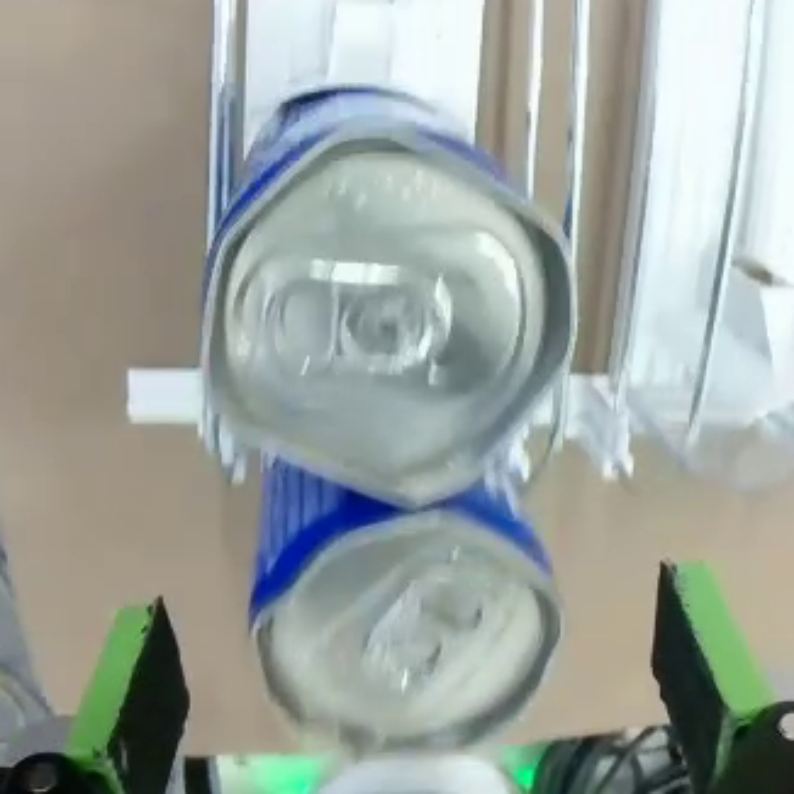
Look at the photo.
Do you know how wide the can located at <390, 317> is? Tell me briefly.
Around 0.052 m, I'd say.
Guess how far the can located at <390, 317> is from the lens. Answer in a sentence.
It's roughly 0.121 m from the lens.
